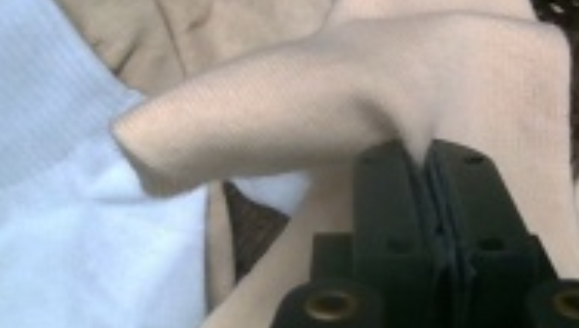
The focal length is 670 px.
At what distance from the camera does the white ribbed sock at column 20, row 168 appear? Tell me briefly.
It's 239 millimeters away.
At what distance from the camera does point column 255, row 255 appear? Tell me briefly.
It's 266 millimeters away.
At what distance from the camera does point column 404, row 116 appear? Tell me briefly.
It's 118 millimeters away.
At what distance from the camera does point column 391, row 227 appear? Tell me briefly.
It's 84 millimeters away.
